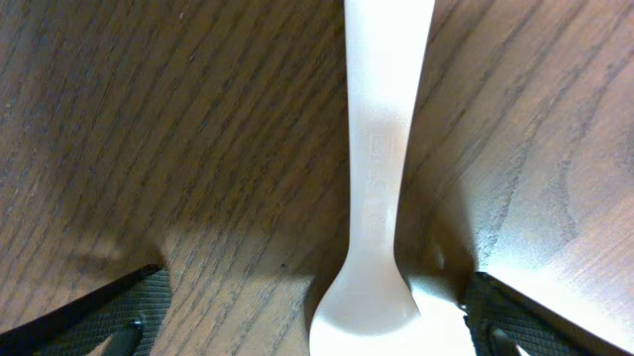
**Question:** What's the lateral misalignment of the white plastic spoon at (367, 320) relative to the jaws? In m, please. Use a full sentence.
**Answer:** In the left-right direction, the white plastic spoon at (367, 320) is displaced from the claw by 0.015 m right.

